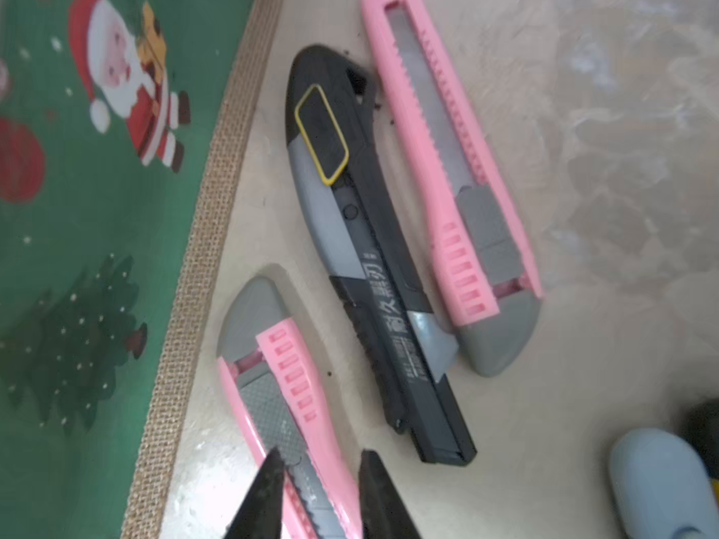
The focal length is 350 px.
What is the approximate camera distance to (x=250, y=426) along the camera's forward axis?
0.12 meters

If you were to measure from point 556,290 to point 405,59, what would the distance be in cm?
10.6

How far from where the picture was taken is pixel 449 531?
0.13 meters

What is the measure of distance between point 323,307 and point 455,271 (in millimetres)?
53

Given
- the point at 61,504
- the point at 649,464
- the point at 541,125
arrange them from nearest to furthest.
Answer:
1. the point at 61,504
2. the point at 649,464
3. the point at 541,125

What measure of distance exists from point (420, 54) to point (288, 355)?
12.5cm

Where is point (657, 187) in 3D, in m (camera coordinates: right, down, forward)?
(0.117, -0.030, 0.153)

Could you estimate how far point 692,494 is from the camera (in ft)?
0.42

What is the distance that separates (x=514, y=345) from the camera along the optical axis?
131 mm

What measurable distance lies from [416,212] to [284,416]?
0.301ft

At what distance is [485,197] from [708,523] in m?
0.12

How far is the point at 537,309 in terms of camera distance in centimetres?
13.2

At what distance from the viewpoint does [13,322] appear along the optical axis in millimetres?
72

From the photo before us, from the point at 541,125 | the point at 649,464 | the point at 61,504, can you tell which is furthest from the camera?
the point at 541,125

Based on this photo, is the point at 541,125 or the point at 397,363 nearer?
the point at 397,363

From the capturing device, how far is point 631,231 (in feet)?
0.49

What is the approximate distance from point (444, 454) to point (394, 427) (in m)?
0.02

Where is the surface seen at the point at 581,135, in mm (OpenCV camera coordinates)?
(90, -51, 155)

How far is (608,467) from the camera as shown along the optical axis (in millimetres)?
134

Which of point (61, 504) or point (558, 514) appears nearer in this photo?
point (61, 504)

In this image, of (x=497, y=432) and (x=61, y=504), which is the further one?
(x=497, y=432)

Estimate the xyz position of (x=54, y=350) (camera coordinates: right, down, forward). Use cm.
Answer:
(-8.4, 2.1, 8.6)

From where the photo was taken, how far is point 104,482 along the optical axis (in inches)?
4.50
